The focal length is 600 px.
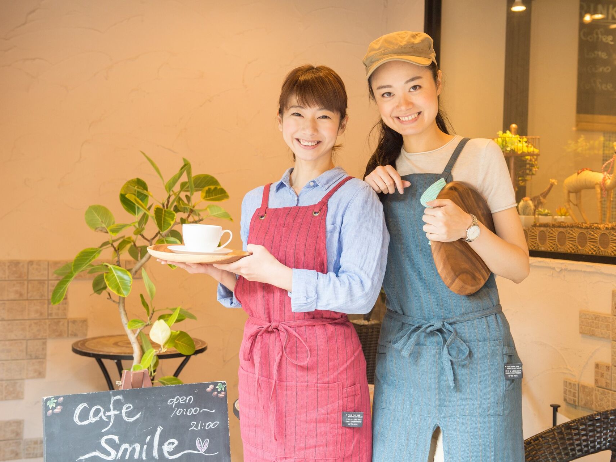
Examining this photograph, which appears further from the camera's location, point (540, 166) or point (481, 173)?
point (540, 166)

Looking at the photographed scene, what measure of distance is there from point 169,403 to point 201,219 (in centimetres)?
84

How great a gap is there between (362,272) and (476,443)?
1.35 feet

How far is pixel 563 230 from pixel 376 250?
1517 mm

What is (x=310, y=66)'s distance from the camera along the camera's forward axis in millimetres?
1413

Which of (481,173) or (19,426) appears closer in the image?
(481,173)

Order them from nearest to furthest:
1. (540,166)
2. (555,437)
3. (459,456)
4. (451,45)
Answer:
(459,456) < (555,437) < (540,166) < (451,45)

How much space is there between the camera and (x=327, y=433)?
1.22 meters

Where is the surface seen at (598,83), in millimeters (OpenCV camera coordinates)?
(1148, -584, 2327)

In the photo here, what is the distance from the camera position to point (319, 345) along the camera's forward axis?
4.12 feet

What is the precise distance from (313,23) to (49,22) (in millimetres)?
1437

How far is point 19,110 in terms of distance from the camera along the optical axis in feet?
9.52

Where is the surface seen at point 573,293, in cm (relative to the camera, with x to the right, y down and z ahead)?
(103, 24, 229)

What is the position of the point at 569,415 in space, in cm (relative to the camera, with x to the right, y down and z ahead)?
(102, 72, 230)

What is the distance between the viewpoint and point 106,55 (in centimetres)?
306

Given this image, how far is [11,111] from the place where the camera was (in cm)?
289

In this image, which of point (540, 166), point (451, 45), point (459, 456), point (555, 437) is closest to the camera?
point (459, 456)

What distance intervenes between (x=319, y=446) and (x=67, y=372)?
2.12 meters

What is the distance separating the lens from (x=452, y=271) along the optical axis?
3.94ft

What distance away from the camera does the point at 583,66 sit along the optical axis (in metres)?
2.40

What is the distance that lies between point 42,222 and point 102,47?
3.05 feet

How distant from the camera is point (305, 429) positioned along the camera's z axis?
4.04 feet
